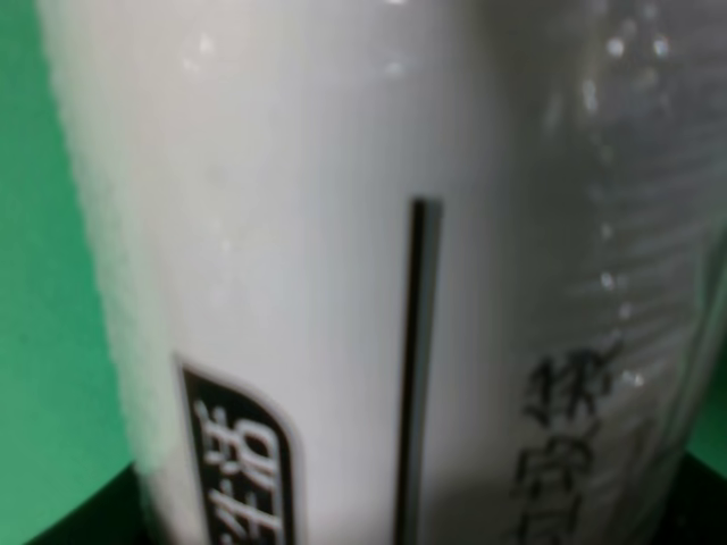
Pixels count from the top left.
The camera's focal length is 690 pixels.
How much distance separates the camera from pixel x=82, y=475? 6.3in.
How much distance separates the camera from pixel x=66, y=461? 6.2in.
How much distance separates the camera from pixel x=49, y=282? 5.7in.
How much distance separates the camera from pixel x=32, y=301? 5.7in.
How much distance separates the camera from pixel x=73, y=394? 6.0in.
How much distance separates the camera from pixel x=78, y=236? 5.6in.
